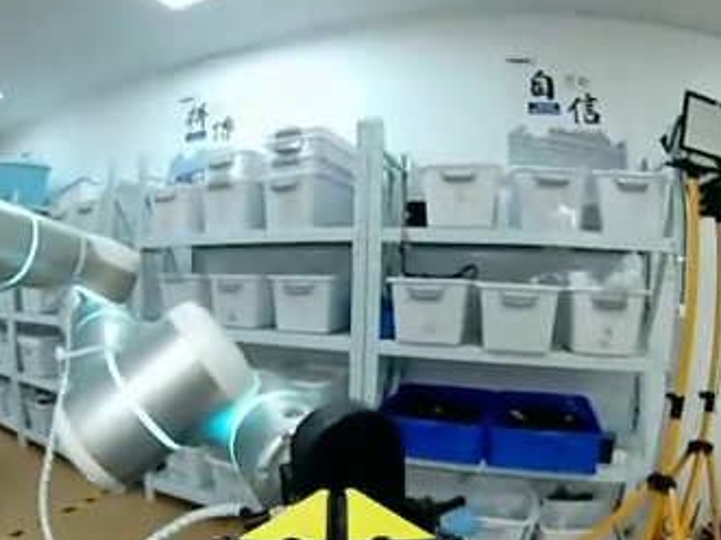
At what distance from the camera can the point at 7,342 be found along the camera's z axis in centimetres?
255.9

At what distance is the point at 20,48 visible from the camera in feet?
6.85

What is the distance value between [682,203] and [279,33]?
2.26 metres

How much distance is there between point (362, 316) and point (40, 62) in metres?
2.78

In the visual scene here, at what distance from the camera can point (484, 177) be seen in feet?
5.16

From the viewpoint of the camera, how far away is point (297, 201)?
1.83 m

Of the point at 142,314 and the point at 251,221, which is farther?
the point at 142,314

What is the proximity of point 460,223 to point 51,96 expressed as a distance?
331.6 centimetres

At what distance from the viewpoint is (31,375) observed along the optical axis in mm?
2438

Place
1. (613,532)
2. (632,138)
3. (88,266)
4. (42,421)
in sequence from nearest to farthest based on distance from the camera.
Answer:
(88,266)
(613,532)
(632,138)
(42,421)

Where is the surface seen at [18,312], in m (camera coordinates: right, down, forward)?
(-2.322, 0.215, 2.494)

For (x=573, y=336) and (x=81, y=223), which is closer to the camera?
(x=573, y=336)

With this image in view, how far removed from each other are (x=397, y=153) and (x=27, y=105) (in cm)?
313.2

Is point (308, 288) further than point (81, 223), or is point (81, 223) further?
point (81, 223)

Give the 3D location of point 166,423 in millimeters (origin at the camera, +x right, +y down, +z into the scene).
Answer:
(-154, 119, 326)

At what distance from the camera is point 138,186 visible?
210.4cm

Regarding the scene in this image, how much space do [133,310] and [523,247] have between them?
184.8 cm

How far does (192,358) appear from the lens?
0.34 meters

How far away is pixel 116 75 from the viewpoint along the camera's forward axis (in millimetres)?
2763

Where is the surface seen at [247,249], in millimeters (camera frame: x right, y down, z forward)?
(-604, -118, 2415)

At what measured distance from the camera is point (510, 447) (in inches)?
56.94

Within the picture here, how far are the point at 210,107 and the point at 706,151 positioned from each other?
8.501ft

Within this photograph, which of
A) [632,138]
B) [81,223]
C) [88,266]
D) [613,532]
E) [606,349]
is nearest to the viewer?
[88,266]
